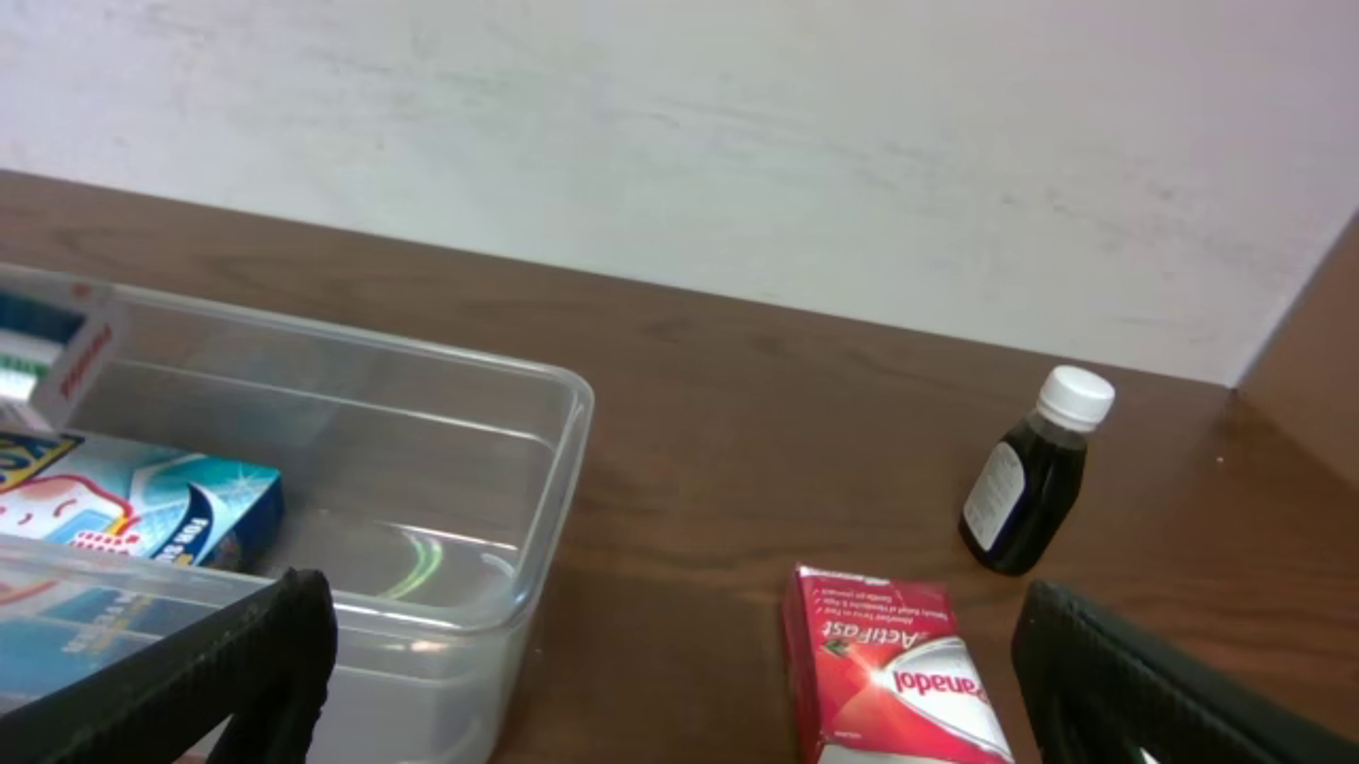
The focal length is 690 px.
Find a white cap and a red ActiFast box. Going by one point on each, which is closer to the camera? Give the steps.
White cap: at (1077, 393), depth: about 32.6 cm
Red ActiFast box: at (888, 697), depth: about 24.7 cm
Depths: 24.7 < 32.6
Closer to the camera: red ActiFast box
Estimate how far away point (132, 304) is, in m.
0.267
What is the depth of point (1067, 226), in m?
0.576
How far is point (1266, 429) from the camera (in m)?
0.583
